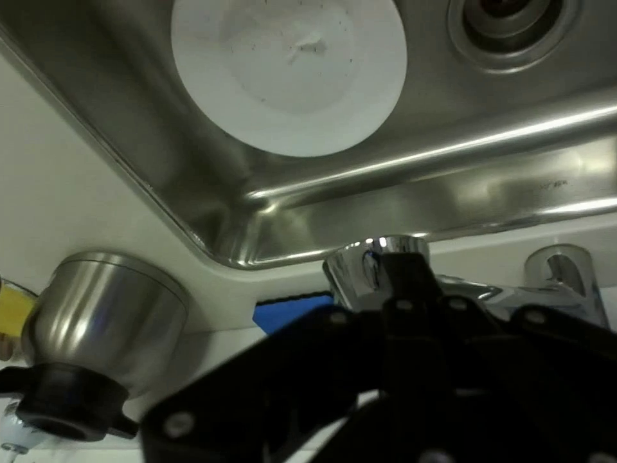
I'm wondering how far the white plate at (292, 64) is from the spot at pixel (43, 409). (in m) Number only. Write "N/A" for anything that's not in the picture. -> 0.421
More than 0.6m between the camera and the steel sink at (123, 159)? Write "N/A" for anything that's not in the picture. -> Nope.
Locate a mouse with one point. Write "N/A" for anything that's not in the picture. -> N/A
